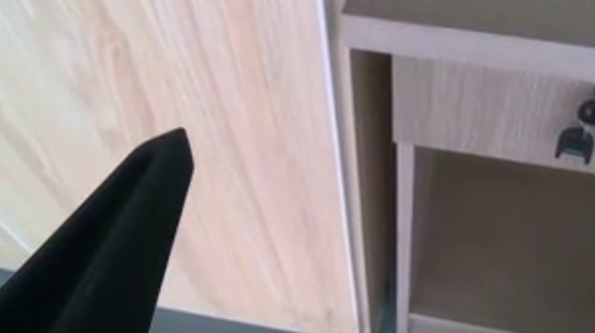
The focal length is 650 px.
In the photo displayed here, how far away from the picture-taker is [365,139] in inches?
22.26

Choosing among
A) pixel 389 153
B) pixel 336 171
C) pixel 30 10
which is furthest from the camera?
pixel 389 153

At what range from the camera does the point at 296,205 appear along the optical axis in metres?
0.648

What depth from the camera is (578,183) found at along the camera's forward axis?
3.224 ft

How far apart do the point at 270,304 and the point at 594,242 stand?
0.481 metres

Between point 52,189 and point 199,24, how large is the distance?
38.2 cm

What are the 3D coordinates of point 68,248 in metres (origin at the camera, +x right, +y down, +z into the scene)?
(-0.034, 0.012, 0.102)

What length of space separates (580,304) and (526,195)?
184mm

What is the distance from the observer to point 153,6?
453mm

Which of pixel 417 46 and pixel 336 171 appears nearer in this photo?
pixel 417 46

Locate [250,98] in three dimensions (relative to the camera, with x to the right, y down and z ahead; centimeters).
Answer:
(-3.5, -5.1, 51.3)

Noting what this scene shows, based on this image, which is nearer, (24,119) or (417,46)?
(417,46)

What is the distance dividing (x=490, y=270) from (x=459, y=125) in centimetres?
49.9

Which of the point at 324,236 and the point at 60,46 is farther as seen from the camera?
the point at 324,236

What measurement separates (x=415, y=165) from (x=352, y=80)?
145mm

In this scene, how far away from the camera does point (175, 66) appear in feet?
1.647

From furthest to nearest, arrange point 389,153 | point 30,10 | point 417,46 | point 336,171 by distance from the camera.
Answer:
point 389,153, point 336,171, point 30,10, point 417,46

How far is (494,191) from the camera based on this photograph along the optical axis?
98.8 cm

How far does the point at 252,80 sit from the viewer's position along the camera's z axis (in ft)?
1.615

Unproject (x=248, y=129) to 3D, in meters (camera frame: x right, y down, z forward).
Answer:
(-0.039, -0.029, 0.553)

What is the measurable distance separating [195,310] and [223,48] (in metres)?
0.640

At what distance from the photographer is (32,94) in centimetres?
59.0

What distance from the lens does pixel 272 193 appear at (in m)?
0.639
